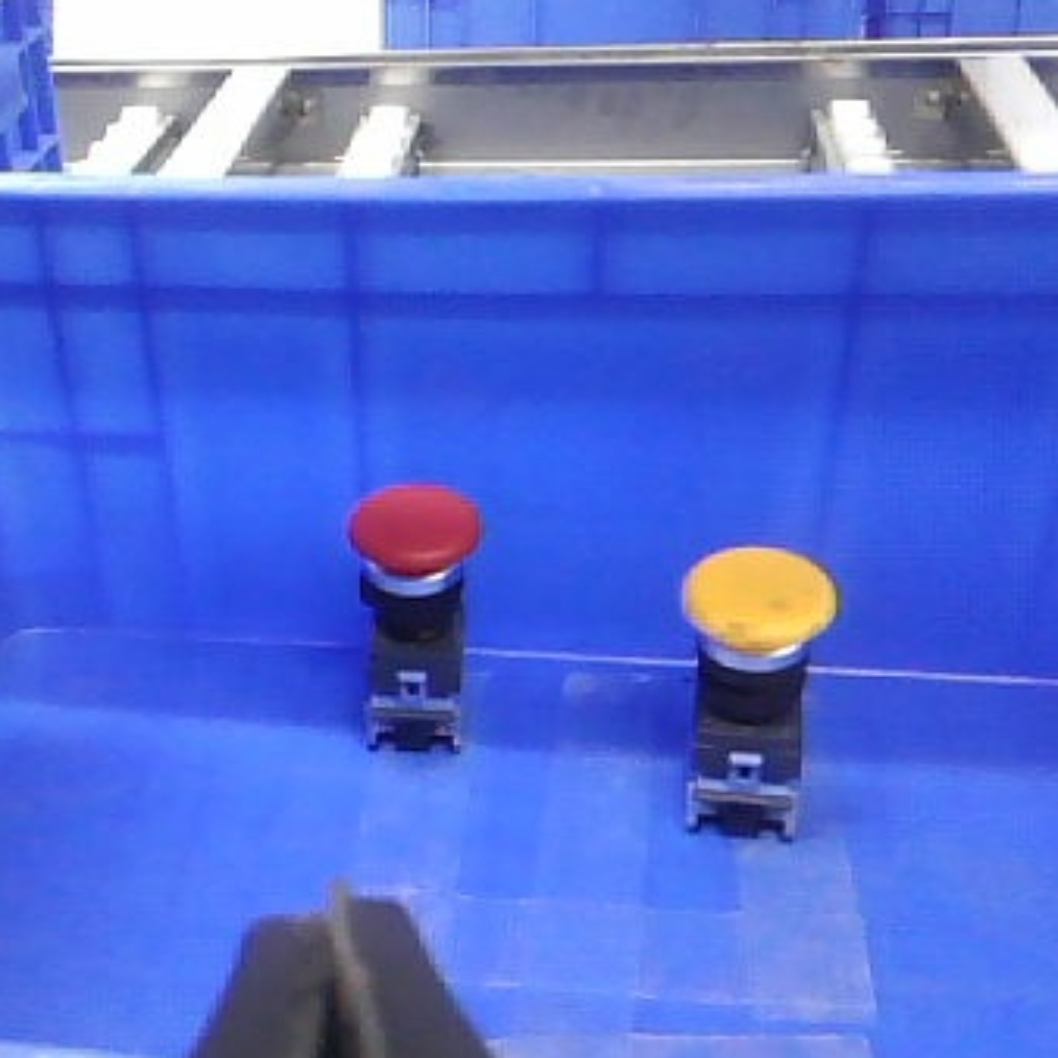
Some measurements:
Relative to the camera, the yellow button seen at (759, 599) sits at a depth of 37.9 centimetres.
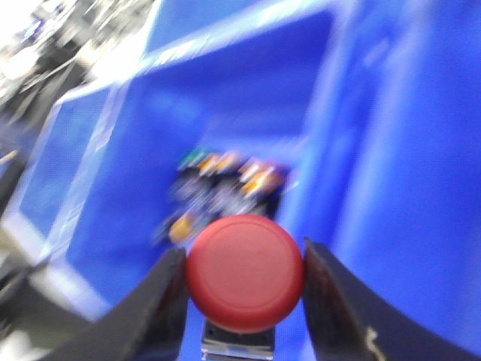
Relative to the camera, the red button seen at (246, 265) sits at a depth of 10.1 centimetres.
